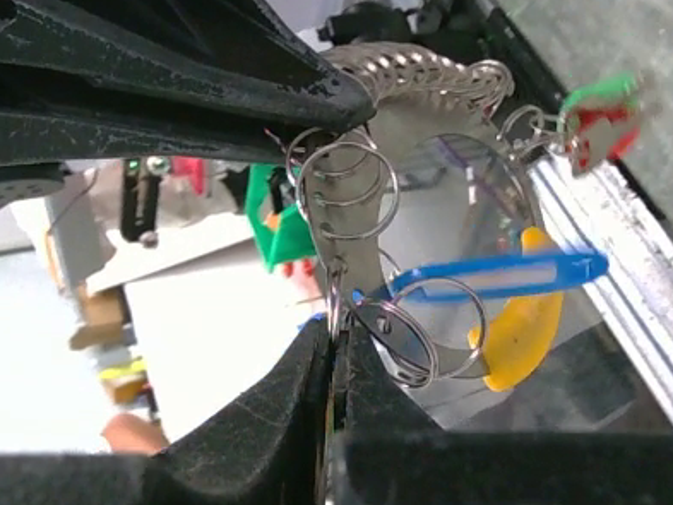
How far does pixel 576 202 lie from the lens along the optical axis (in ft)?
1.636

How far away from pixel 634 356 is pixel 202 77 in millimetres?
426

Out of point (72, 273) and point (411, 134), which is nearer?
point (411, 134)

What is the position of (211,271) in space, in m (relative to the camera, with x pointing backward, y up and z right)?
(-3.159, -0.087, -0.577)

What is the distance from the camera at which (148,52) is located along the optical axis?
0.139 meters

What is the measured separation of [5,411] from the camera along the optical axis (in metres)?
2.723

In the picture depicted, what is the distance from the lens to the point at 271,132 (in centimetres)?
15.9

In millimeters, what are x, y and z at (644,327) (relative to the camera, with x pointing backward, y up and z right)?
(-462, -53, 216)

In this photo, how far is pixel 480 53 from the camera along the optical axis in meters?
0.542

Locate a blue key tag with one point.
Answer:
(490, 273)

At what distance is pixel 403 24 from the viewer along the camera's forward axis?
515 mm

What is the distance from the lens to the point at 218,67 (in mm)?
149

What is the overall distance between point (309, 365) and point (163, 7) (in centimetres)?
9.0

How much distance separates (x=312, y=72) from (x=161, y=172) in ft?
4.651

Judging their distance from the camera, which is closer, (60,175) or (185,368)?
(60,175)

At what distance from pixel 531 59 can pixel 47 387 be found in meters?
2.744

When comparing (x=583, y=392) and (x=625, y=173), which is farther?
(x=583, y=392)

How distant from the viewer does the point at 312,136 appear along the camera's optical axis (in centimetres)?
15.9
